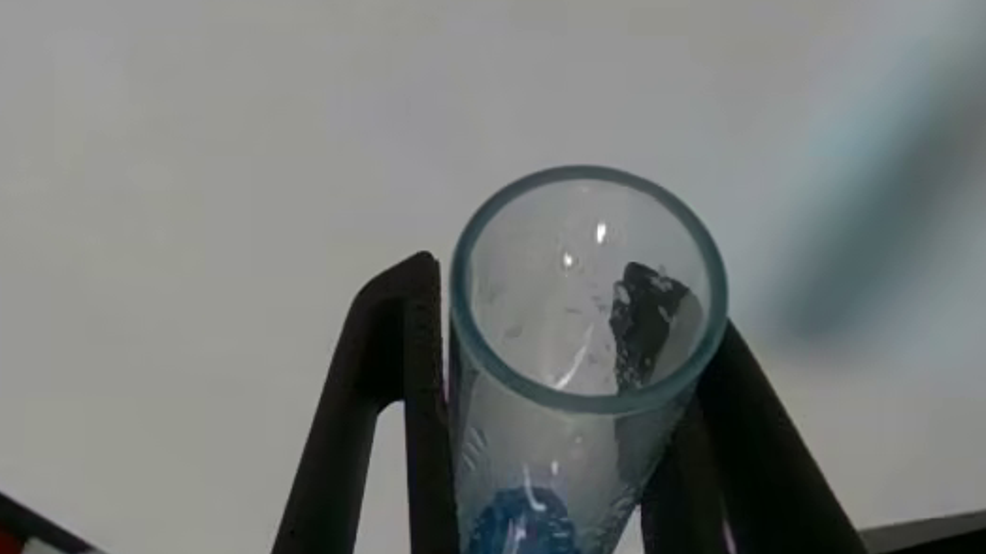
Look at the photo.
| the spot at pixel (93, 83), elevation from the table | 0.000 m |
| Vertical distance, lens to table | 0.170 m |
